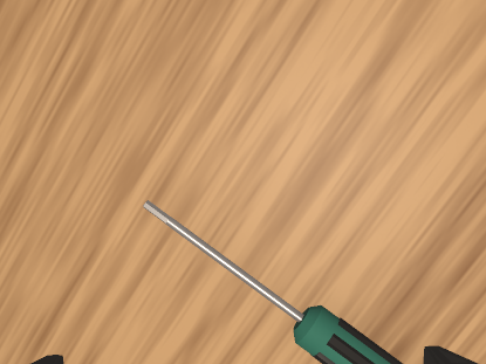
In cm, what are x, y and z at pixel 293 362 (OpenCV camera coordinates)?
(1.8, 6.5, 17.7)

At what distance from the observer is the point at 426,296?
165 mm

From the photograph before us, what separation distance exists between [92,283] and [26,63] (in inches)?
3.30

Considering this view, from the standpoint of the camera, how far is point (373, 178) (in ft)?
0.539

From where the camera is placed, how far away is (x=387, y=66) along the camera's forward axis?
16.0 centimetres

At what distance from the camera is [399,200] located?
0.537ft

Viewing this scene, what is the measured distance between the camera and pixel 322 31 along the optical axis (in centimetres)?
16.2

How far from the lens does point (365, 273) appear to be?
0.168m

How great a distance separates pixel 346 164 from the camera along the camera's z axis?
16.6 cm

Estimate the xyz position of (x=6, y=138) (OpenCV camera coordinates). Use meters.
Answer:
(-0.087, -0.016, 0.188)

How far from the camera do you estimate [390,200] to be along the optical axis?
16.4cm

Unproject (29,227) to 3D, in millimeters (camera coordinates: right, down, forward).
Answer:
(-80, 17, 190)

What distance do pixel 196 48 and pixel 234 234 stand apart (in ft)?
0.214

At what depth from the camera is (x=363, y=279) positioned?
0.554ft
